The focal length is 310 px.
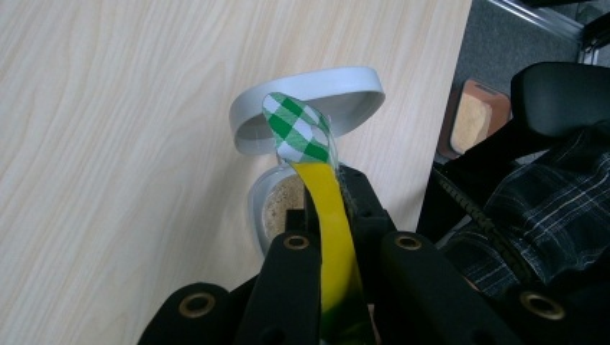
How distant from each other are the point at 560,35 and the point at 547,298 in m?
1.544

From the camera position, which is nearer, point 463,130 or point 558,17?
point 463,130

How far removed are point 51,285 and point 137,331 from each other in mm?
79

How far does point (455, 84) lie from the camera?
1.060 metres

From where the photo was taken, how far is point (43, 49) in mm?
274

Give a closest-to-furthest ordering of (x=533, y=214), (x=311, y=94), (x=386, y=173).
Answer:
(x=311, y=94) → (x=533, y=214) → (x=386, y=173)

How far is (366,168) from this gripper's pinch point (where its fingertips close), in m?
0.211

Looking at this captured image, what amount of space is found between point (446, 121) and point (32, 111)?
1027 mm

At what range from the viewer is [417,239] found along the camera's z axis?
0.073 metres

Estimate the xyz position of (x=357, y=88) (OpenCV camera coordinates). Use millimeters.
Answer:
(21, -34, 127)

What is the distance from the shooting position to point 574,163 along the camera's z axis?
26.1cm

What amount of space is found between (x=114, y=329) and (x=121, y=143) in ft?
0.520

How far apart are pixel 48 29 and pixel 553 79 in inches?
19.57

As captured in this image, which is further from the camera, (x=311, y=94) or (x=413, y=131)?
(x=413, y=131)

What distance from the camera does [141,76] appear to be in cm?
28.6

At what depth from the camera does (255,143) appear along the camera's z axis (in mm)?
168

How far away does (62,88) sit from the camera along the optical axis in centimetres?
27.3

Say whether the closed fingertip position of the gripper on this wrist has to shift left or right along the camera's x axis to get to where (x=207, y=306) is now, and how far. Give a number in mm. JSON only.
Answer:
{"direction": "left", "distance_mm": 28}

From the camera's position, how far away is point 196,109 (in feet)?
0.958

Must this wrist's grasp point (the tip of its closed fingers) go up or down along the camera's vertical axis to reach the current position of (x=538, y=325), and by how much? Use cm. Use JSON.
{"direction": "down", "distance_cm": 1.9}

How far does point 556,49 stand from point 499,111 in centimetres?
43.1

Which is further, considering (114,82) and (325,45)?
(325,45)

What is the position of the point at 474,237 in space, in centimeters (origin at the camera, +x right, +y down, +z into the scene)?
(13.4, 5.2, 24.7)

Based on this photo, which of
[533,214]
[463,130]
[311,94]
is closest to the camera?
[311,94]

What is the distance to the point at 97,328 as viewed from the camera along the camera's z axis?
255 millimetres

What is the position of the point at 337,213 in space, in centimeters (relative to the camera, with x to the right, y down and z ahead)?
(0.8, 1.1, 8.1)

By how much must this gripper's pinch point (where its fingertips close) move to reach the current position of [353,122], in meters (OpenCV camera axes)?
(0.018, -0.036, 0.063)
